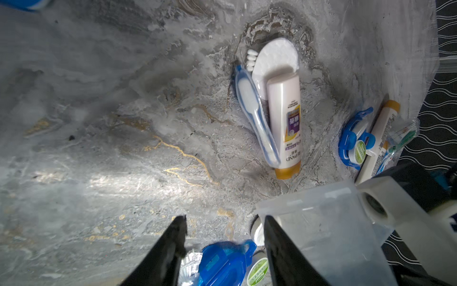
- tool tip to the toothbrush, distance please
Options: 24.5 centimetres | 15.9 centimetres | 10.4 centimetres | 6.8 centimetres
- 10.4 centimetres
